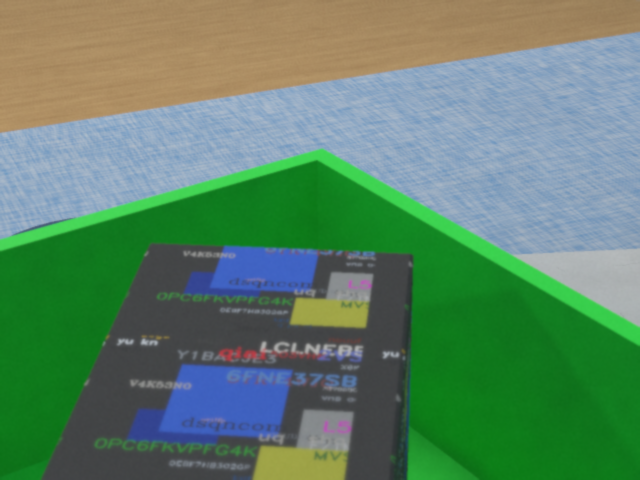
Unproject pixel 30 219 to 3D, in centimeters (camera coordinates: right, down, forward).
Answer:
(-11.9, -0.8, 56.2)

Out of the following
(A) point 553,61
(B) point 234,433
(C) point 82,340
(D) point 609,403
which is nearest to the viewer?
(B) point 234,433

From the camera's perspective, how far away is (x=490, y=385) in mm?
379

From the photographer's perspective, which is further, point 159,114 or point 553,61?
point 553,61

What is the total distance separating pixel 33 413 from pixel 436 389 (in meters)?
0.118

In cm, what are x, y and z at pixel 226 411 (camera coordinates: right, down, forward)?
(-1.8, 3.3, 26.5)

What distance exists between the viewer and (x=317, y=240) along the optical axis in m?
0.435

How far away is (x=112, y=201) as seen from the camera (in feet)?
1.893

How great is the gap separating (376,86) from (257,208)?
292mm

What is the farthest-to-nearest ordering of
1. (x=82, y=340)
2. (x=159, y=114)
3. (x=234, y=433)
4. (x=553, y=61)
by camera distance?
(x=553, y=61), (x=159, y=114), (x=82, y=340), (x=234, y=433)

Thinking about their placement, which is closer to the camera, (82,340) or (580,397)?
(580,397)

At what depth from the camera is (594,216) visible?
56.1cm

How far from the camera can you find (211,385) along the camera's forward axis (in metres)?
0.273

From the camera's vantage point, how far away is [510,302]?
361mm

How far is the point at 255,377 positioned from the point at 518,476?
130 millimetres

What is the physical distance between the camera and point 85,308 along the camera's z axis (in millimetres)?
393

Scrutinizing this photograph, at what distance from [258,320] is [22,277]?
0.107 m

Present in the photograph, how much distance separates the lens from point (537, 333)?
0.355 meters

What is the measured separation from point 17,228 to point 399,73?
0.796ft

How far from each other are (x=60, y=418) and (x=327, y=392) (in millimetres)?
156

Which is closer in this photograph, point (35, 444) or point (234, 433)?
point (234, 433)

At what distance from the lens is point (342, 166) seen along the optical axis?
0.418 metres

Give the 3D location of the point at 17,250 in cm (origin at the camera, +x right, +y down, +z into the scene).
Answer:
(-8.3, 0.3, 37.3)
